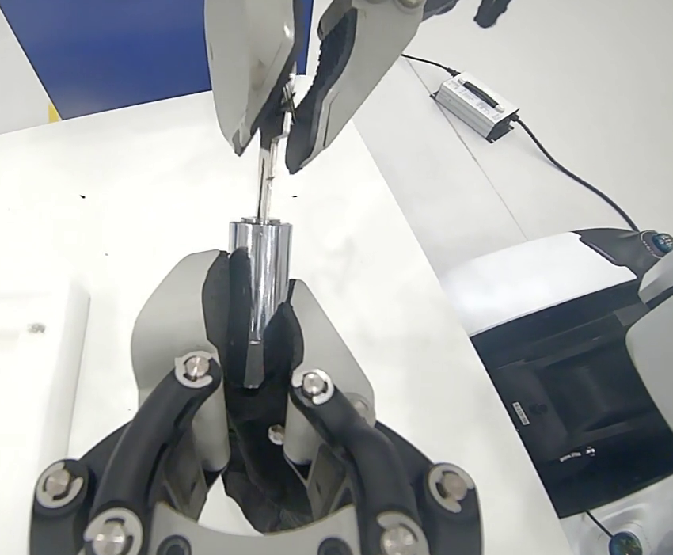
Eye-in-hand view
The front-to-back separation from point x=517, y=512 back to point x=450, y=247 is 88 centimetres.
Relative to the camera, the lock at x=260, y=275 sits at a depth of 11 centimetres.
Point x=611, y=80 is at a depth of 174 centimetres.
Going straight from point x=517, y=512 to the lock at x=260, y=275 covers 35 centimetres.
